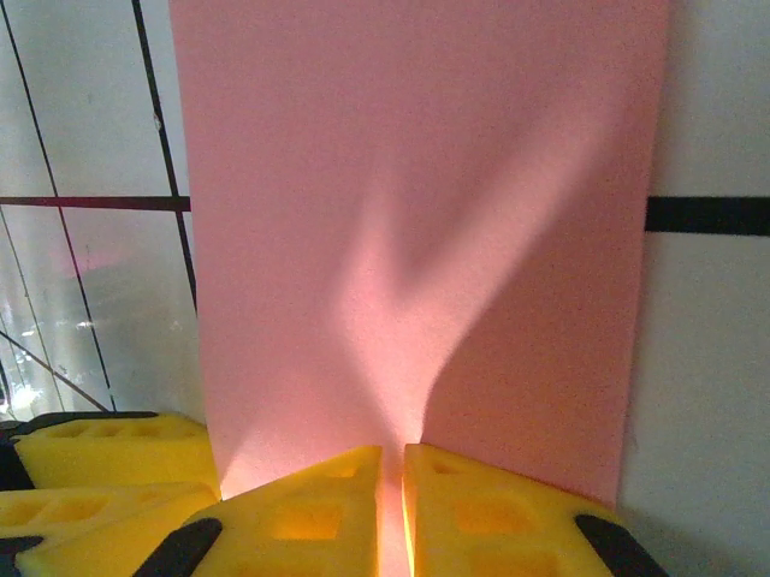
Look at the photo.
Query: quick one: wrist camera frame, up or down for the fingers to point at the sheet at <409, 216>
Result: Up.
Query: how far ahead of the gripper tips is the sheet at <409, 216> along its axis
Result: Around 0.6 cm.
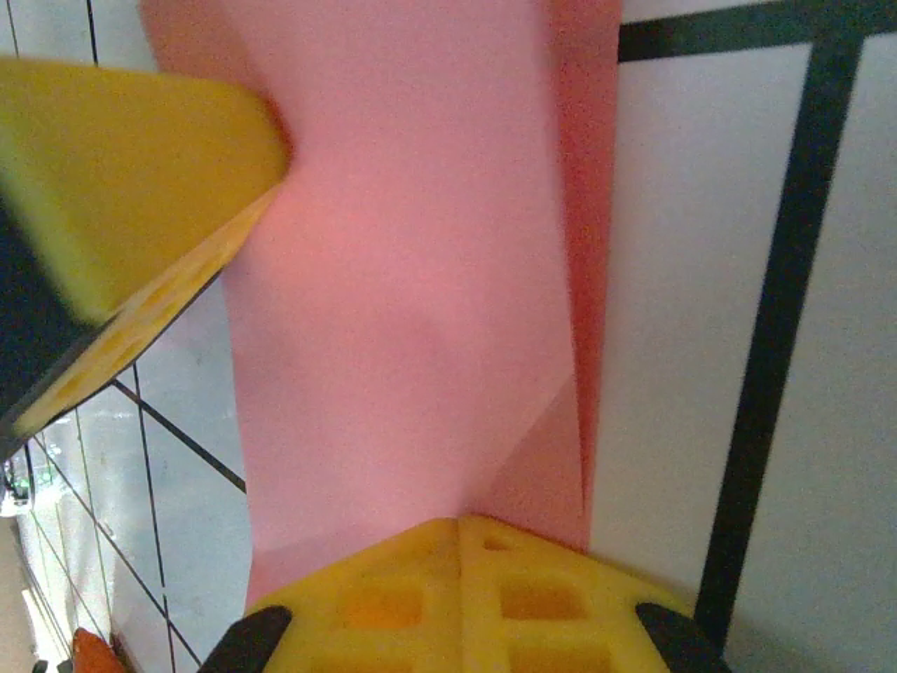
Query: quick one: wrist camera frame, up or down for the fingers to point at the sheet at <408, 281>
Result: Up.
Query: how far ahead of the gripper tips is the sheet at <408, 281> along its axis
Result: Around 1.4 cm.
